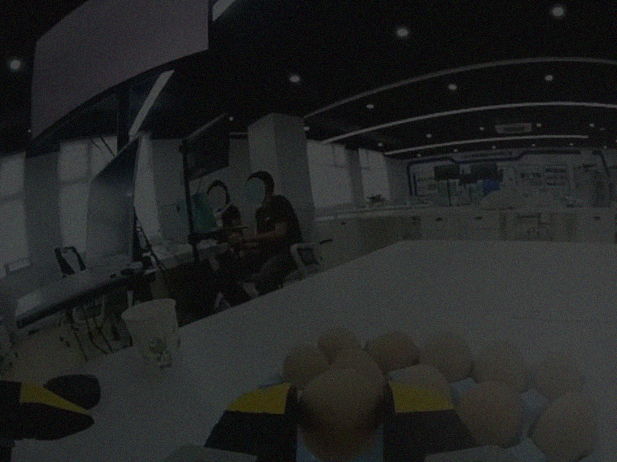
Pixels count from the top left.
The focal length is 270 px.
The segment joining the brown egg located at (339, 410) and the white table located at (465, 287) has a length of 17.0 inches.
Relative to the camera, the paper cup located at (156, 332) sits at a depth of 10.0 inches.
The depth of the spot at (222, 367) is 11.2 inches.
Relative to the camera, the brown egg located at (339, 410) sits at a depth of 3.3 inches.
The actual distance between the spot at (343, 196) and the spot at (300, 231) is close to 169.8 inches.
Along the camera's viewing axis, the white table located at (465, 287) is 16.6 inches out.
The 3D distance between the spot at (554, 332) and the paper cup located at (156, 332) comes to 18.0 inches.
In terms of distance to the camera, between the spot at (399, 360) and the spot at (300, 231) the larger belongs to the spot at (300, 231).
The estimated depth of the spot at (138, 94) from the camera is 114.6 inches.
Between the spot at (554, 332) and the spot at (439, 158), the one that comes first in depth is the spot at (554, 332).
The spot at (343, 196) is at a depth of 246.1 inches.
